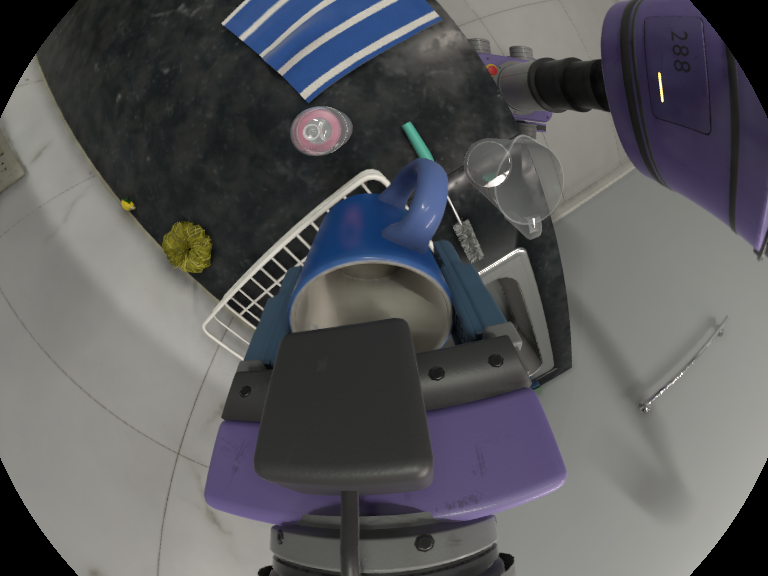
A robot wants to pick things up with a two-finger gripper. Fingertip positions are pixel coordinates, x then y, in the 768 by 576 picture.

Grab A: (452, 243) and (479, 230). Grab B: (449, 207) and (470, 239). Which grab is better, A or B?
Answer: A

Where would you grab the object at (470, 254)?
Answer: [[452, 239], [477, 226]]

